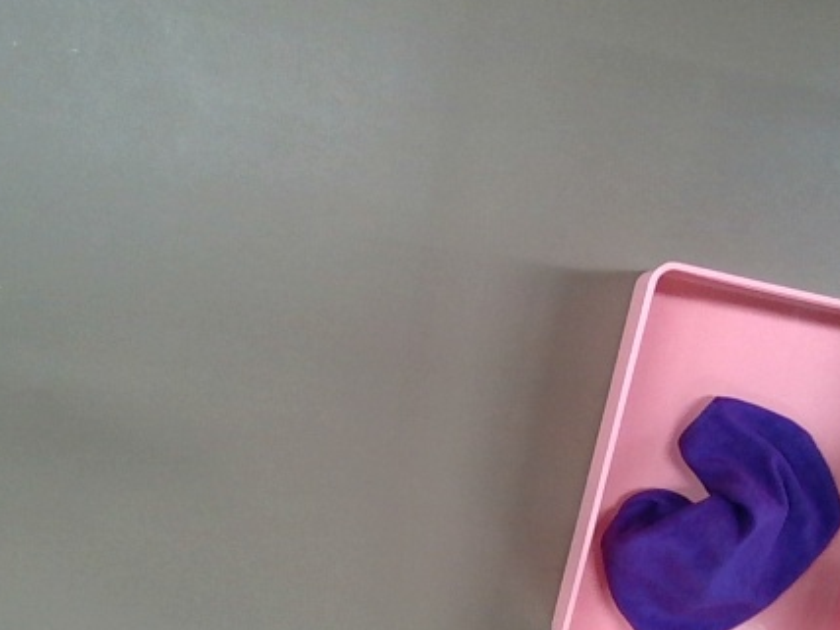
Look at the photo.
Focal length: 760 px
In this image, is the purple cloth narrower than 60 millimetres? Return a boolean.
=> False
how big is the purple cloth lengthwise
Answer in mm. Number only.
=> 201
